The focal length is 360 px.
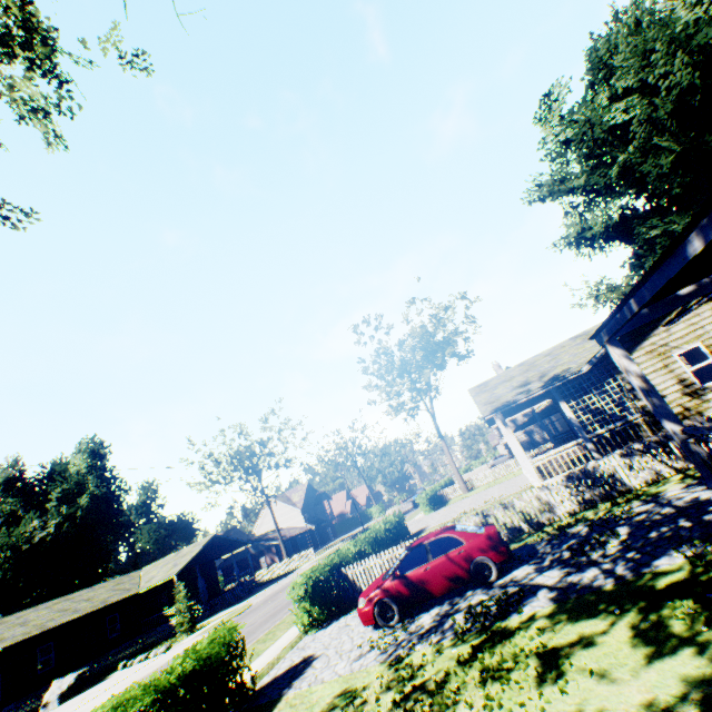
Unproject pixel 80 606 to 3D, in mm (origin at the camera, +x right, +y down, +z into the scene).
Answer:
(-22780, 20755, 29453)

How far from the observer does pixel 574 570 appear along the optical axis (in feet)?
27.5

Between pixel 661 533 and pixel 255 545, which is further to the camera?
pixel 255 545

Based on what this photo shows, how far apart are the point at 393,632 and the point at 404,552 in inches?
80.1

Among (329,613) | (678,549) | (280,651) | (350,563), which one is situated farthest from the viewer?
(350,563)

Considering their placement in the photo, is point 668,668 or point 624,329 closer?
point 668,668

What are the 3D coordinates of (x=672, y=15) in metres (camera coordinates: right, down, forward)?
(26.42, -28.46, 29.72)

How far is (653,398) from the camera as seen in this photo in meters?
7.33

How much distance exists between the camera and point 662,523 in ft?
28.7

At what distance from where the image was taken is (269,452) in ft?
160

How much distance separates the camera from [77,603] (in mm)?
30312

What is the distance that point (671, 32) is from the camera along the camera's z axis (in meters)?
28.5

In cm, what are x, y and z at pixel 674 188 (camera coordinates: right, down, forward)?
(3246, -1705, 3625)

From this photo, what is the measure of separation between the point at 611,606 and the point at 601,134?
150ft

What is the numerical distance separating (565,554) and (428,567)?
3679 millimetres

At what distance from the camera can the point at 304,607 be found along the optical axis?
13.9m

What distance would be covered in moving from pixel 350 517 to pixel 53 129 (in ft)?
238

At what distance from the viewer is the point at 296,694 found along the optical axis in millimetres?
8523

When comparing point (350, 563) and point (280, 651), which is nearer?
point (280, 651)

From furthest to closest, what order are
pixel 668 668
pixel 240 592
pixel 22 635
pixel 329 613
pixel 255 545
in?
pixel 255 545
pixel 240 592
pixel 22 635
pixel 329 613
pixel 668 668

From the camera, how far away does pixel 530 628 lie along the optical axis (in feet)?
22.4

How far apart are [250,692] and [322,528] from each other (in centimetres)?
6055

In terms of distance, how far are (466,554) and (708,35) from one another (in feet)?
134
